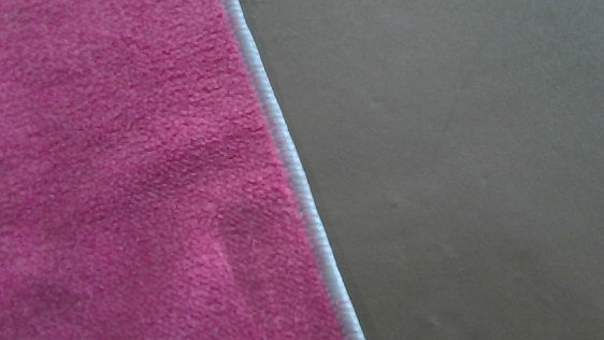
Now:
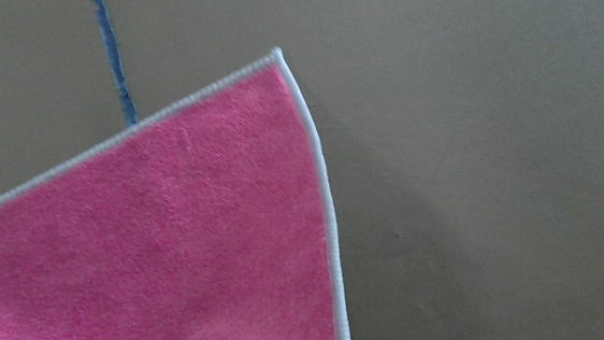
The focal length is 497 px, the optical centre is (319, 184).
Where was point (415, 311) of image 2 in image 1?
[424, 330]
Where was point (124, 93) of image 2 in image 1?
out of view
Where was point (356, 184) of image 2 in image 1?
[326, 123]
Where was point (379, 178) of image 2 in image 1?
[365, 112]
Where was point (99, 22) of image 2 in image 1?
out of view
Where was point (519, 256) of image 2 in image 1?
[594, 237]
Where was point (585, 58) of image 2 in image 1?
out of view
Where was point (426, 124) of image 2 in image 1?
[439, 28]
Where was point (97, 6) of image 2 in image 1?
out of view
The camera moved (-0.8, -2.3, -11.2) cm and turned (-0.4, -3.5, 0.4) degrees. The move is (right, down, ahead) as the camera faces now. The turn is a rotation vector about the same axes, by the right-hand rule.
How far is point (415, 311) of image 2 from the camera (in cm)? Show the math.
In image 1: (424, 330)
Lens distortion: small
With the camera's turn undone = (424, 330) rotated by (0.4, 3.5, -0.4) degrees = (457, 328)
Shift in x = 457 − 415 = 42 px
Pixels from centre = 457 − 319 = 138 px
Depth = (focal length × move right − pixels from centre × move ahead) / shift = (497 × (-0.8) − 138 × (-11.2)) / 42 = (-397.6 − (-1545.6)) / 42 = 1148 / 42 = 27.3 cm
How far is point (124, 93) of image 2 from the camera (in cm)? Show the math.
In image 1: out of view, so can't triangulate
Depth ≈ 32.4 cm
